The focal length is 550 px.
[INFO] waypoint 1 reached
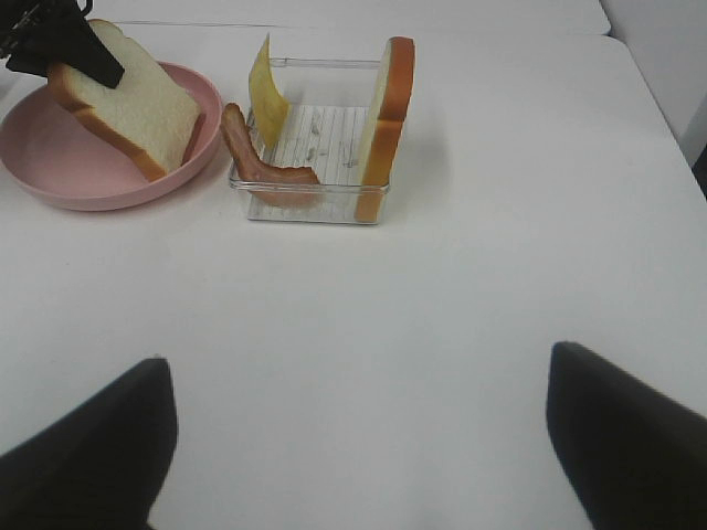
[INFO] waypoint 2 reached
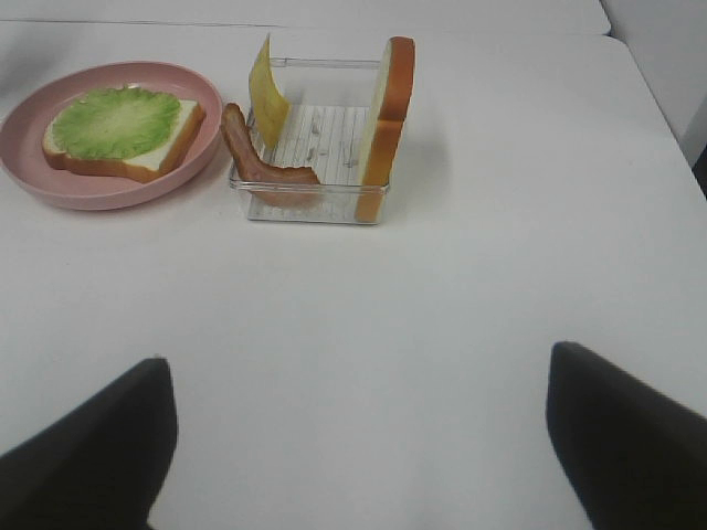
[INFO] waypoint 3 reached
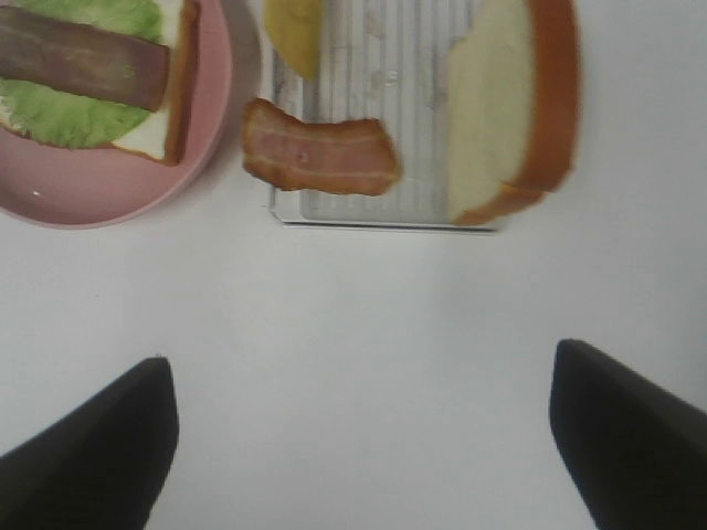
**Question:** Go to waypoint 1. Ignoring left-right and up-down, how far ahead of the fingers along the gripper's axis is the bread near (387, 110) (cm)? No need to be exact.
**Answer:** 30cm

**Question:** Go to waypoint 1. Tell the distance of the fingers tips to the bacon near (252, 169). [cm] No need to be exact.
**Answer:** 35cm

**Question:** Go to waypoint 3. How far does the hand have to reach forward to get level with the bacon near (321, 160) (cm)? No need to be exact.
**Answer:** 24cm

